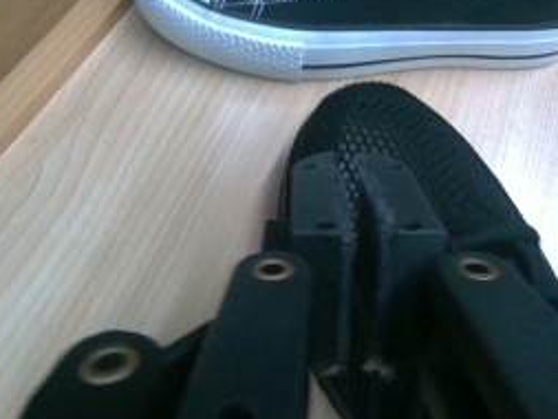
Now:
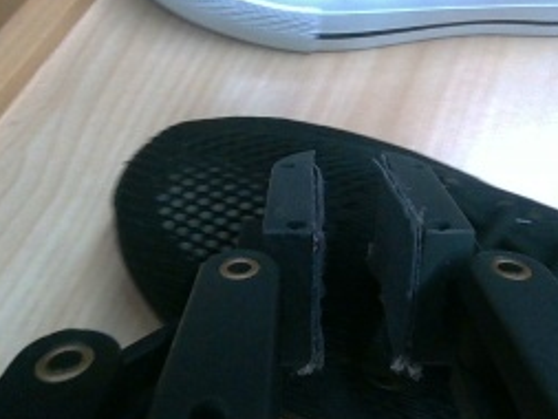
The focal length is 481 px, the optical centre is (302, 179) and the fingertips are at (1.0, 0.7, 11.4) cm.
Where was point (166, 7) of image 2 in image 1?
[170, 41]
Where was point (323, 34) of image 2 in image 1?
[307, 65]
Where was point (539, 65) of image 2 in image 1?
[494, 93]
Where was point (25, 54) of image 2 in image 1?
[44, 79]
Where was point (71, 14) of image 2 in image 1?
[86, 46]
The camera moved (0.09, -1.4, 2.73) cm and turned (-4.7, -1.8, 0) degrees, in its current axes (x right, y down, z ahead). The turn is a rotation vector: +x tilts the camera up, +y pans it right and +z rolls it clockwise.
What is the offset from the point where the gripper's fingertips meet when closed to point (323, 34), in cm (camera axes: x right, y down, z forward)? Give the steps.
In image 1: (307, 65)
Lens distortion: small, but the point shifts too little to triangulate reliably
Depth by eye: about 21.5 cm
Right of the camera = (x - centre x) * depth / focal length = (323 - 302) * 21.5 / 481 = 0.9 cm
Down from the camera = (y - centre y) * depth / focal length = (34 - 179) * 21.5 / 481 = -6.5 cm
Offset = (right, down, depth) - fingertips = (0.9, -6.5, 21.5) - (1.0, 0.7, 11.4) = (-0.1, -7.2, 10.1) cm
If I closed now, would that point be between the fingertips? no
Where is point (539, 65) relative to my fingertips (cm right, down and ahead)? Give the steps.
In image 1: (494, 93)
Lens distortion: small
With the camera's turn undone = (494, 93) rotated by (4.7, 1.8, 0) degrees = (516, 50)
Disparity in x = 516 - 539 = -23 px
Pixels from centre = 516 - 302 = 214 px
Depth = (focal length * move right - pixels from centre * move ahead) / disparity = (481 * 0.09 - 214 * 2.73) / (-23) = (43.29 - 584.22) / (-23) = -540.93 / (-23) = 23.5 cm
Right of the camera = (x - centre x) * depth / focal length = (539 - 302) * 23.5 / 481 = 11.6 cm
Down from the camera = (y - centre y) * depth / focal length = (65 - 179) * 23.5 / 481 = -5.6 cm
Offset = (right, down, depth) - fingertips = (11.6, -5.6, 23.5) - (1.0, 0.7, 11.4) = (10.6, -6.3, 12.1) cm
If I closed now, would that point be between the fingertips? no
